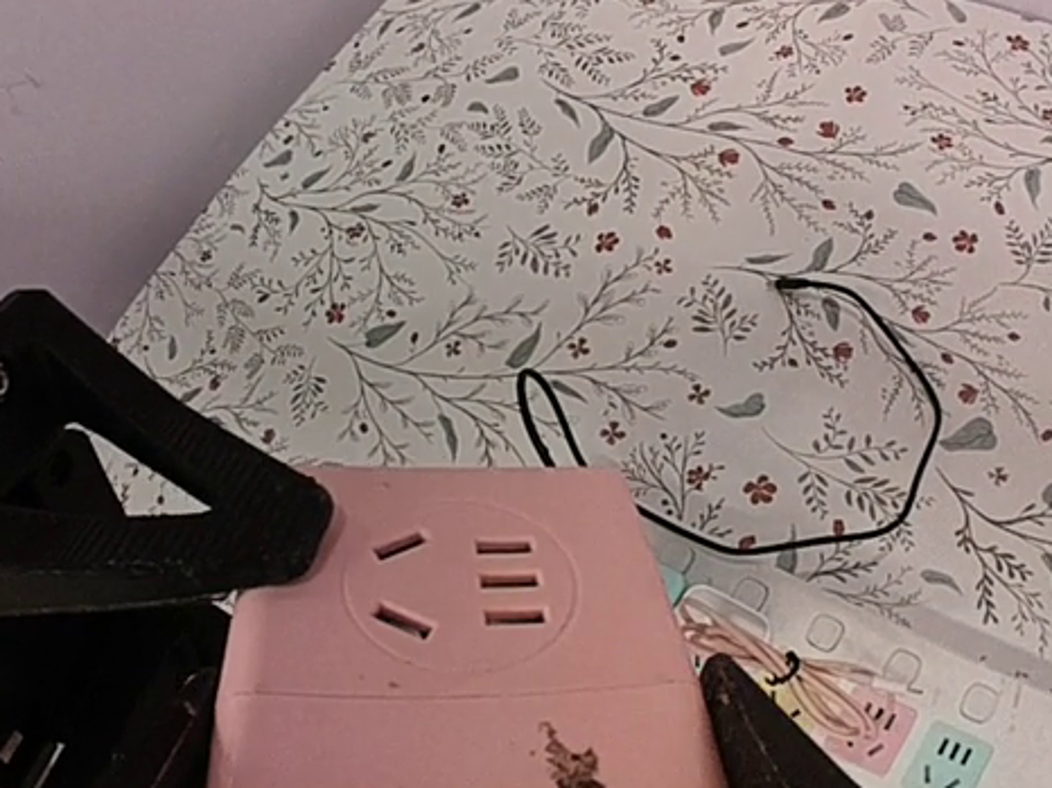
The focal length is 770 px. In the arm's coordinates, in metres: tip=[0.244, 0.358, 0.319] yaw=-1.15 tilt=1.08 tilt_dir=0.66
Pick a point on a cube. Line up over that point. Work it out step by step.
Cube: pixel (472, 651)
Where the gripper would land: (462, 704)
Gap right in the picture: about 0.007 m
Gap up in the picture: about 0.006 m
Picture right, in the arm's axes = (cos(yaw), sin(yaw)) = (cos(-1.15), sin(-1.15)) = (0.408, -0.913)
Picture up, in the arm's axes = (-sin(yaw), cos(yaw)) = (0.913, 0.408)
Move = gap right * picture right + gap up * picture up = 0.007 * (0.408, -0.913) + 0.006 * (0.913, 0.408) = (0.008, -0.004) m
New position = tip + move = (0.244, 0.358) + (0.008, -0.004) = (0.252, 0.354) m
Distance to move = sqrt(0.008^2 + (-0.004)^2) = 0.009 m
Already lined up (within 0.02 m)? 0.009 < 0.02, so yes
